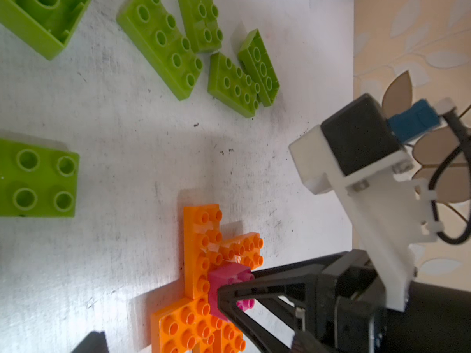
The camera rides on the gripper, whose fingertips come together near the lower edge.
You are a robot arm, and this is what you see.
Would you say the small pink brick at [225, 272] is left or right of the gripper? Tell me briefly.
Hmm, right.
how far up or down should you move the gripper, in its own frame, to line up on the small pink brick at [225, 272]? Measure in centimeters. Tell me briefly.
It's 5.4cm down.
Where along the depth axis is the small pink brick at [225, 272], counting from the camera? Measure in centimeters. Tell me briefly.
I'd say 20.5cm.
